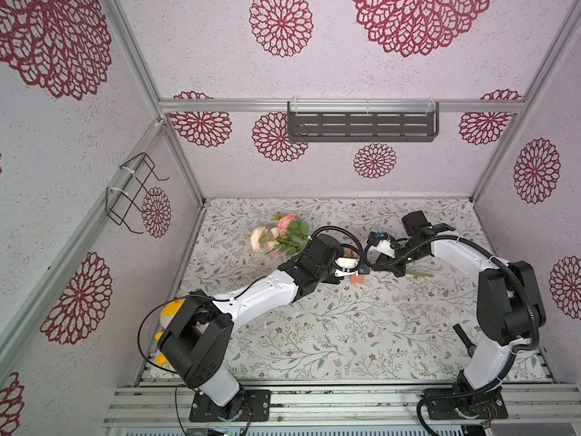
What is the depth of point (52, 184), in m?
0.60
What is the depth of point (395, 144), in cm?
109.1
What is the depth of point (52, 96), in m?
0.59
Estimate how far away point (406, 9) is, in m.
0.76
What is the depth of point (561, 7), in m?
0.76
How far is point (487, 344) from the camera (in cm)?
57.5
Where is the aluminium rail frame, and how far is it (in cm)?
(133, 410), 76.4 cm
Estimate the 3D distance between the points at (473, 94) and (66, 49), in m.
1.09
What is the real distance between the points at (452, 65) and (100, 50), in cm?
95.5
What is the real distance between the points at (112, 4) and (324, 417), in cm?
117.6
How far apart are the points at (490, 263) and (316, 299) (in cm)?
55.7
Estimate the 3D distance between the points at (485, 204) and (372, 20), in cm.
85.1
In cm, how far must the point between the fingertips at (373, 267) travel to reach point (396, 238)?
13.7
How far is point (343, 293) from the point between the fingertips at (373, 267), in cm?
13.9
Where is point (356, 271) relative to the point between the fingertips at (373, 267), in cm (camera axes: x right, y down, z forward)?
-7.1, -1.3, -17.5
